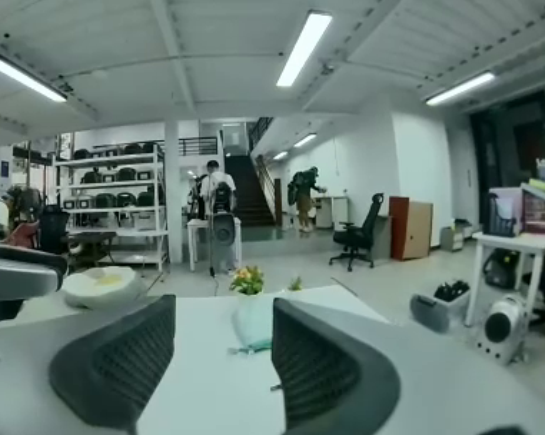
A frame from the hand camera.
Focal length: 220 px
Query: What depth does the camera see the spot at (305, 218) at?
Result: 4.69 metres
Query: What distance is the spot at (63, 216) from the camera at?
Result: 2.40 metres
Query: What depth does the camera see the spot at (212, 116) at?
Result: 3.51 metres
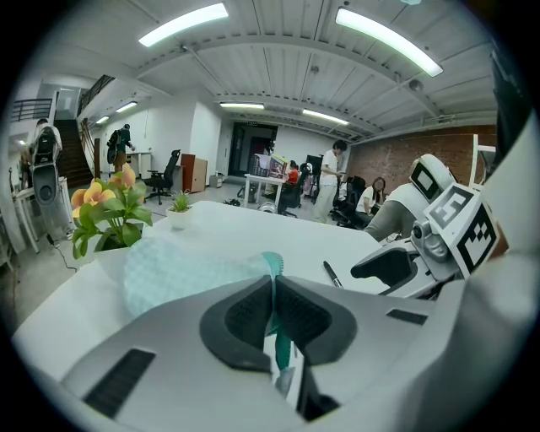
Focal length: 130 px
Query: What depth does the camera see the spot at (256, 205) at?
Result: 2.87 metres
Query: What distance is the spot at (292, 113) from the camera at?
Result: 3.33 metres
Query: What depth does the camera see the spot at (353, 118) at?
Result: 2.63 metres
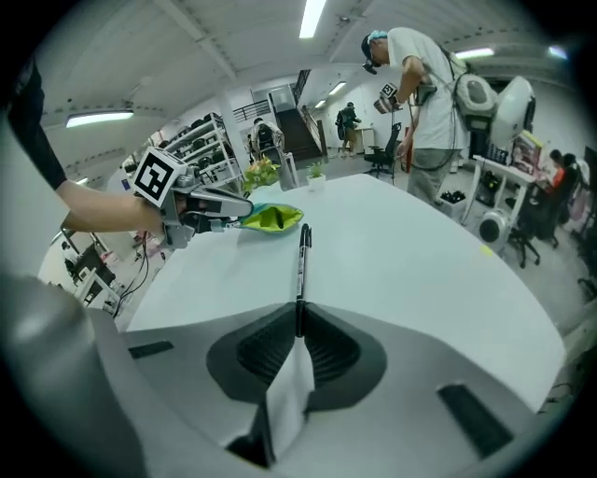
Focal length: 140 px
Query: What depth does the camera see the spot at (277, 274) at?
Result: 0.22 metres
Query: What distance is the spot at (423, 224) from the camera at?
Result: 0.22 metres
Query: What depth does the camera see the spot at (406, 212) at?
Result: 0.26 metres
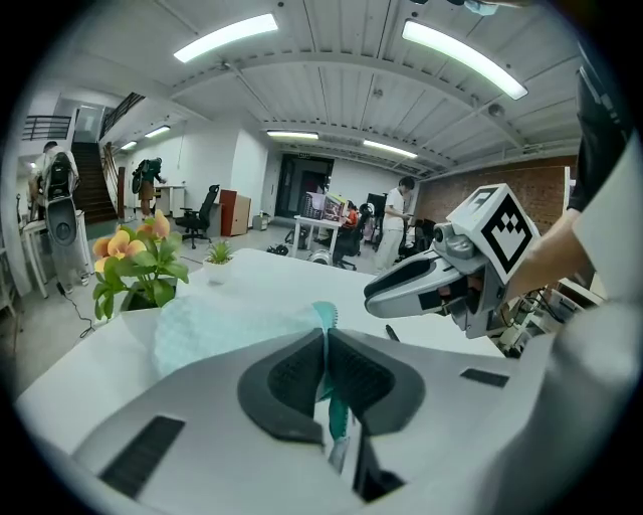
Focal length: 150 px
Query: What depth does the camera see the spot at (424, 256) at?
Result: 0.18 metres
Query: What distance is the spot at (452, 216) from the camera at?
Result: 0.15 metres
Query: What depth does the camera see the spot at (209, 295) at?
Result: 0.24 metres
